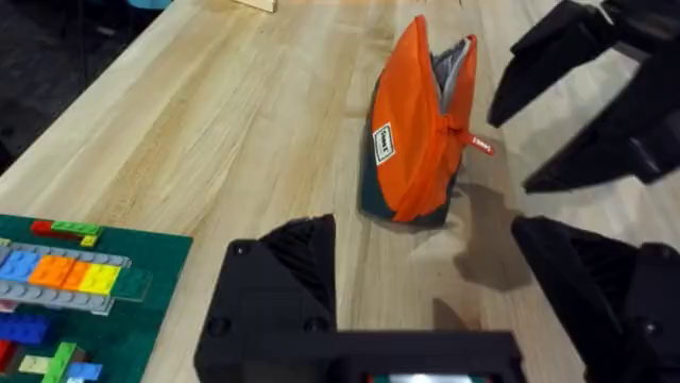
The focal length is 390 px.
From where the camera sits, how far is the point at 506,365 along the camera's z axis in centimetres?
10.9

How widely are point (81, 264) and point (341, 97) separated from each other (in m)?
0.316

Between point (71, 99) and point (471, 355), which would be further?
point (71, 99)

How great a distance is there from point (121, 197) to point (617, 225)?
453mm

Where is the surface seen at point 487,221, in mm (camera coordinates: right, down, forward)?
(137, 24, 354)

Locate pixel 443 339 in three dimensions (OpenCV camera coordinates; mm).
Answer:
(32, 43, 116)

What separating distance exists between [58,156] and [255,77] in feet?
0.704

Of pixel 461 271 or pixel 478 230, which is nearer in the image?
pixel 461 271

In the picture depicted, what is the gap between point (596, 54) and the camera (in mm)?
286

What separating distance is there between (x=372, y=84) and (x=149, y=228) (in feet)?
0.981

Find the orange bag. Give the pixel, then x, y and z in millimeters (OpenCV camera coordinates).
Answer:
(412,138), at (59, -44, 304)

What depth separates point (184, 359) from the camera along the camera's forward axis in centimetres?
25.2

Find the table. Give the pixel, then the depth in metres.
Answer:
(213, 117), 0.402 metres

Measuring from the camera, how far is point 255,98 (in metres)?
0.430

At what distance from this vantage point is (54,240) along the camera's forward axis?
28.9cm

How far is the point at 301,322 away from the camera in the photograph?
13.6 centimetres

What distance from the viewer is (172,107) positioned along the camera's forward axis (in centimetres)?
40.4

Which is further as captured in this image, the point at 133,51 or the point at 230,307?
the point at 133,51

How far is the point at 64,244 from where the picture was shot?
0.944 feet
